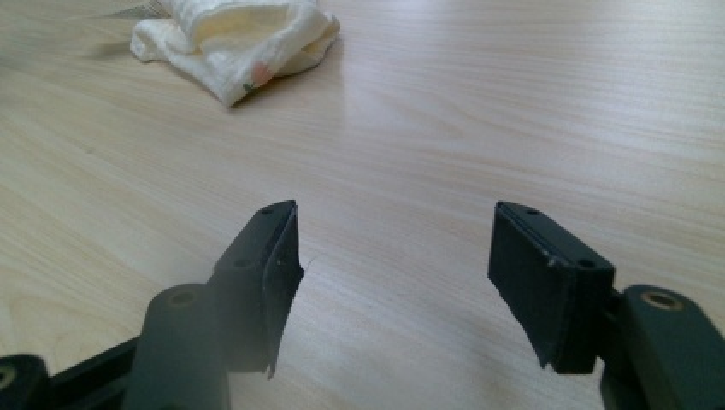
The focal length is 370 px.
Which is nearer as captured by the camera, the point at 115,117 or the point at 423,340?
the point at 423,340

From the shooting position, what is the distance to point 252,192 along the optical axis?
0.601 ft

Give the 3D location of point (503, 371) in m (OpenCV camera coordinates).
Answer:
(0.045, 0.053, 0.117)

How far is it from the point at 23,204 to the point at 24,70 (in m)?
0.190

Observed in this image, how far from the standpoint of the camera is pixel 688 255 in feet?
0.432

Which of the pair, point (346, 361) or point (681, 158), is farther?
point (681, 158)

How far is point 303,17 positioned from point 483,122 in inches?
4.98

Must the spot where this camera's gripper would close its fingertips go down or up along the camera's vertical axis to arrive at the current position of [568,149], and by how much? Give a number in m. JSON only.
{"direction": "up", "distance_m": 0.032}

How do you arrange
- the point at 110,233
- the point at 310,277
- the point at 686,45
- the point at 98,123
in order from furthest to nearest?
the point at 98,123 → the point at 686,45 → the point at 110,233 → the point at 310,277

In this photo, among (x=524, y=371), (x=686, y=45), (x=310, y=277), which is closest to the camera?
(x=524, y=371)

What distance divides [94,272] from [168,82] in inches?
6.07

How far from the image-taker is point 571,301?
64 mm

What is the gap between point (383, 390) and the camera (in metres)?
0.119

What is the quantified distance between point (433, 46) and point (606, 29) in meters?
0.104

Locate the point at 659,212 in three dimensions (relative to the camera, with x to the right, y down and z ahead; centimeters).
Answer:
(11.6, 0.3, 14.4)

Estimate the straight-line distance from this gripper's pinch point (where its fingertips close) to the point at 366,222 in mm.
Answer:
49

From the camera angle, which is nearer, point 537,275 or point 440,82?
point 537,275

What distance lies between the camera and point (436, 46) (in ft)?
0.793

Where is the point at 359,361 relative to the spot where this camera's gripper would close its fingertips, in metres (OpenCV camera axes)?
(-0.009, 0.047, 0.013)

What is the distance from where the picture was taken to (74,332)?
14.8 cm

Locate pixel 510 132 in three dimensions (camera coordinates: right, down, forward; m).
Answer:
(0.073, -0.036, 0.183)

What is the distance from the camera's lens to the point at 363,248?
0.154m

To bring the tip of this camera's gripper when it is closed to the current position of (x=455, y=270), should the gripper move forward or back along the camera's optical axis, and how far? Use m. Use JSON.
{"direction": "forward", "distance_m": 0.029}

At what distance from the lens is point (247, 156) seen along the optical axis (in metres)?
0.201

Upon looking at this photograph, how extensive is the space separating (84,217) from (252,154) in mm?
90

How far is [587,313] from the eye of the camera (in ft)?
0.213

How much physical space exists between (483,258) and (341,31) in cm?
20.8
